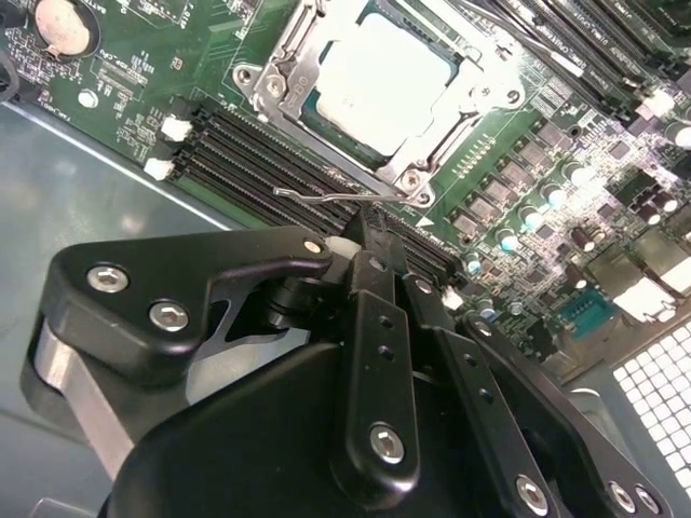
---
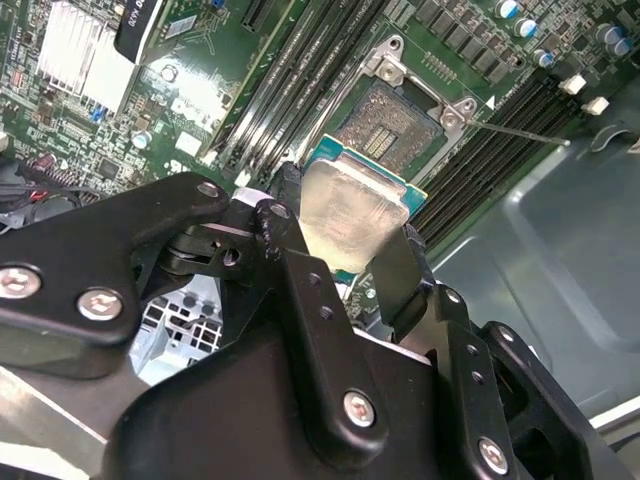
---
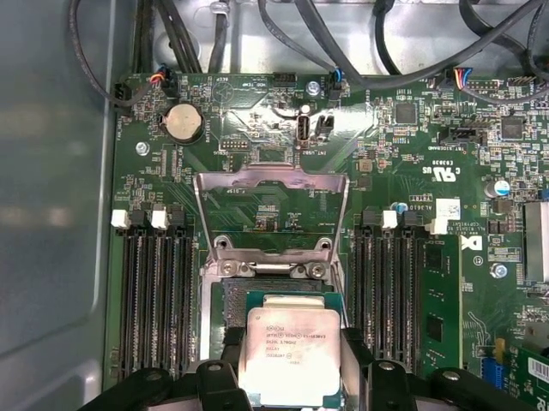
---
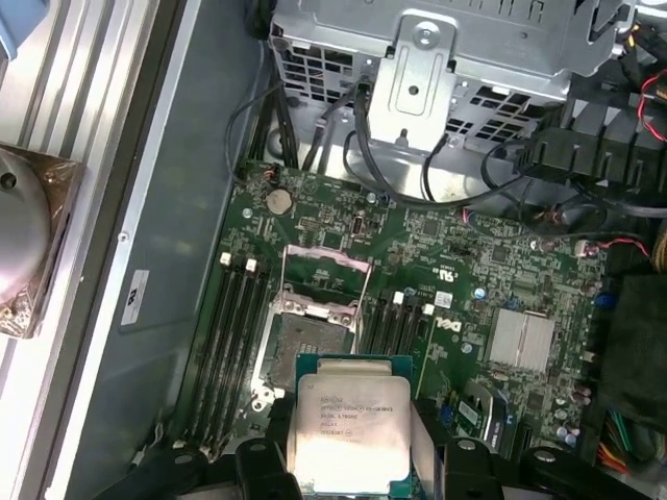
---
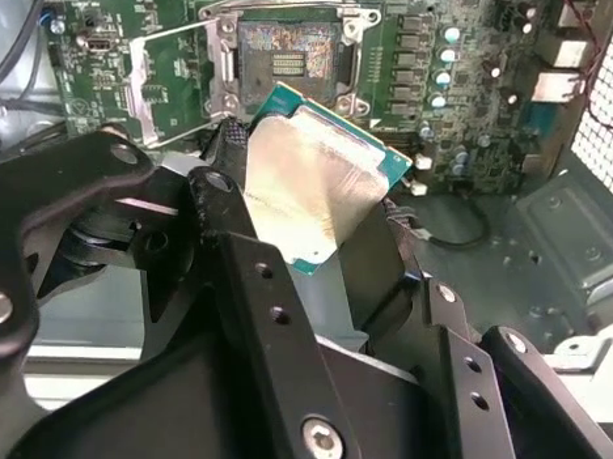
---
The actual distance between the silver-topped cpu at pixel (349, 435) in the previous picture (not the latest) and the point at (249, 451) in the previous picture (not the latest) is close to 5 centimetres.
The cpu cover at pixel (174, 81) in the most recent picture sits 31 centimetres from the camera.
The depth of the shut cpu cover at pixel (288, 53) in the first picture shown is 16 centimetres.
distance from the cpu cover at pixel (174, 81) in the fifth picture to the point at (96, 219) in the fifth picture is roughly 23 centimetres
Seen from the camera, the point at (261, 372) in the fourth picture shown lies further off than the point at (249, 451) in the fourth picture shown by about 22 centimetres.
